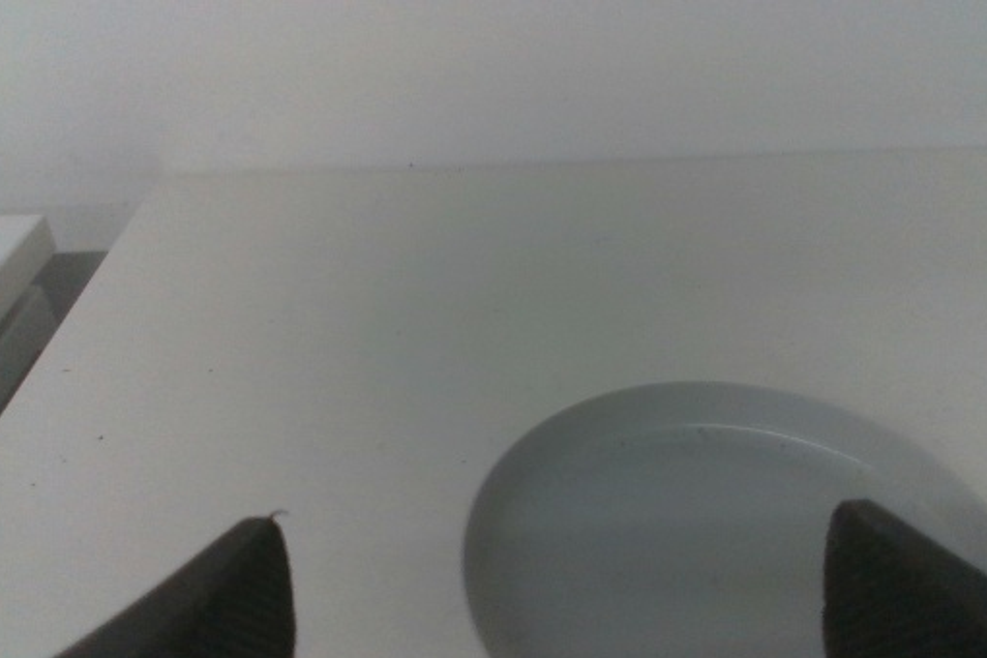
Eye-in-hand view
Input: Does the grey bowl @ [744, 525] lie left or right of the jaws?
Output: I'd say right.
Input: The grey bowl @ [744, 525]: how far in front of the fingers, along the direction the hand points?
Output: Looks like 175 mm.
